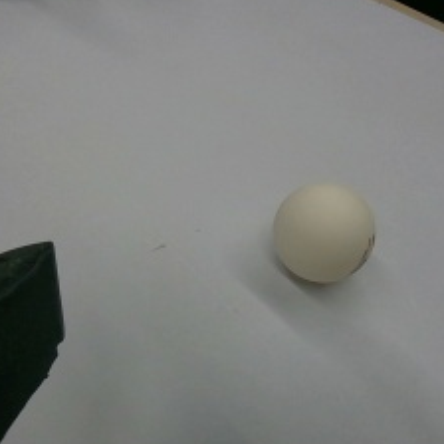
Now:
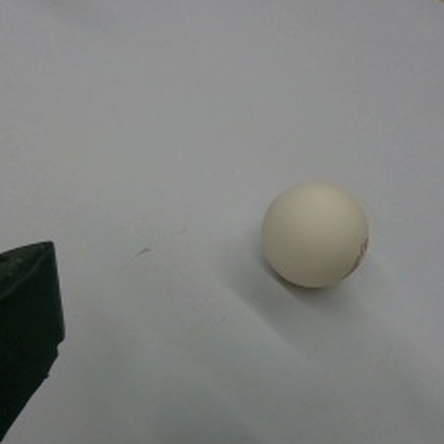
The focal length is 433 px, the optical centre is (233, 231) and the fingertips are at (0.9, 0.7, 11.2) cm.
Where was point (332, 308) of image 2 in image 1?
[339, 303]
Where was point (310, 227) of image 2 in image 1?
[320, 221]
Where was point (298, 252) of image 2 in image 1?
[308, 247]
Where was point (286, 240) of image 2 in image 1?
[296, 235]
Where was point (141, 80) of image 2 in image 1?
[156, 95]
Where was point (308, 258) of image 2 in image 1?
[317, 252]
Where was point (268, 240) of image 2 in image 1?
[279, 237]
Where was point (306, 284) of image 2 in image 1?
[315, 279]
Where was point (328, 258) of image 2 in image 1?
[336, 252]
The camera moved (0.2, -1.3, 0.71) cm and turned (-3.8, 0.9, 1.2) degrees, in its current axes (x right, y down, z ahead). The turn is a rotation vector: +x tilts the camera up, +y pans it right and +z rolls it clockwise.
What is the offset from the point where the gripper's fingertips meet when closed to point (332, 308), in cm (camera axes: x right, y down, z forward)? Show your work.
In image 1: (339, 303)
Lens distortion: small
With the camera's turn undone = (339, 303) rotated by (3.8, -0.9, -1.2) degrees = (332, 271)
Parallax in y = 271 - 308 = -37 px
Pixels from centre = 271 - 231 = 40 px
Depth = (focal length · move down - pixels from centre · move ahead) / parallax = (433 · (-1.3) - 40 · 0.71) / (-37) = (-562.9 - 28.4) / (-37) = -591.3 / (-37) = 16.0 cm
Right of the camera = (x - centre x) · depth / focal length = (332 - 233) · 16.0 / 433 = 3.7 cm
Down from the camera = (y - centre y) · depth / focal length = (308 - 231) · 16.0 / 433 = 2.8 cm
From the fingertips = (right, down, depth) - fingertips = (3.7, 2.8, 16.0) - (0.9, 0.7, 11.2) = (2.8, 2.1, 4.8) cm
Between the fingers? no
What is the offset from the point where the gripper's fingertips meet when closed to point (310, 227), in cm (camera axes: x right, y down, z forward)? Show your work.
In image 1: (320, 221)
Lens distortion: small
With the camera's turn undone = (320, 221) rotated by (3.8, -0.9, -1.2) degrees = (313, 191)
Parallax in y = 191 - 227 = -36 px
Pixels from centre = 191 - 231 = -40 px
Depth = (focal length · move down - pixels from centre · move ahead) / parallax = (433 · (-1.3) - (-40) · 0.71) / (-36) = (-562.9 - (-28.4)) / (-36) = -534.5 / (-36) = 14.8 cm
Right of the camera = (x - centre x) · depth / focal length = (310 - 233) · 14.8 / 433 = 2.6 cm
Down from the camera = (y - centre y) · depth / focal length = (227 - 231) · 14.8 / 433 = -0.1 cm
From the fingertips = (right, down, depth) - fingertips = (2.6, -0.1, 14.8) - (0.9, 0.7, 11.2) = (1.7, -0.8, 3.6) cm
Between the fingers? no
